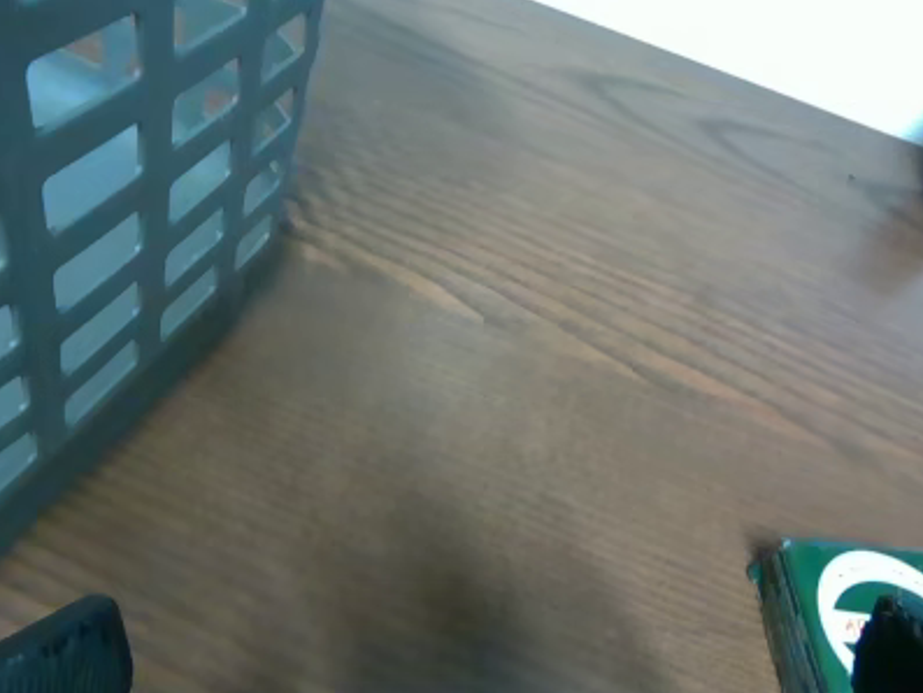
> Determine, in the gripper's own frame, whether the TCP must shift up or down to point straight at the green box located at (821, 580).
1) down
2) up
1) down
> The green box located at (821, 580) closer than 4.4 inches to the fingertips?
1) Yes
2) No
2) No
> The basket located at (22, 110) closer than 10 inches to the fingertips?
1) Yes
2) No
1) Yes
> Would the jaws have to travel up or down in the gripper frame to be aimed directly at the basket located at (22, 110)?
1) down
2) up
2) up
